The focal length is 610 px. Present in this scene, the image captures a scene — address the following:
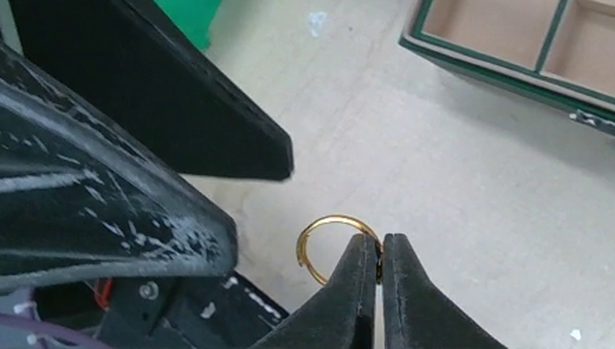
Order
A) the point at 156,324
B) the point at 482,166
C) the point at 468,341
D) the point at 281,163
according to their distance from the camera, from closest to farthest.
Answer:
the point at 468,341
the point at 281,163
the point at 482,166
the point at 156,324

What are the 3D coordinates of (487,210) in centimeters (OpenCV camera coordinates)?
(10.5, 2.1, 33.9)

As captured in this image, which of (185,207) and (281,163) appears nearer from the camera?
(185,207)

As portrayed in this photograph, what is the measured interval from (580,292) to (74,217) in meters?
0.27

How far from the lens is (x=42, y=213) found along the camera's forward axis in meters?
0.14

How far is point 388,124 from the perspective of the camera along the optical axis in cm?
37.6

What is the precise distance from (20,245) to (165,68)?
5.6cm

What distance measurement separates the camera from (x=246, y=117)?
0.548ft

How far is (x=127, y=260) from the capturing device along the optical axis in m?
0.14

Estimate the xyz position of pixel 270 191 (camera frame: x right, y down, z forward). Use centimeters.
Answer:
(-2.5, 1.2, 42.3)

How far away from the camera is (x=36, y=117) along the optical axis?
124 mm

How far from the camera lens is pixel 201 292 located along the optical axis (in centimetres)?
44.7

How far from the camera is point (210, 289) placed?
0.44 m

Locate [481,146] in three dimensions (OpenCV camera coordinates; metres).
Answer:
(0.101, -0.016, 0.343)

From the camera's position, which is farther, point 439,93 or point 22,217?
point 439,93

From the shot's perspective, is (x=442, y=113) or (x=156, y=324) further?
(x=156, y=324)

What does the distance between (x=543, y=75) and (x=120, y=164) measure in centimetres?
20.7

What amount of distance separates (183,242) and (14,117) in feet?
0.13

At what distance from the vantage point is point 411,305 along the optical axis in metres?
0.10

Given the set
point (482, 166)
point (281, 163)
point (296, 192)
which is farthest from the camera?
point (296, 192)

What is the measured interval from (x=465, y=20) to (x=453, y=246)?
0.429 ft

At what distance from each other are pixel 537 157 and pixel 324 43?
0.526ft

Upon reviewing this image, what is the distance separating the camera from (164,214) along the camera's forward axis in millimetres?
130
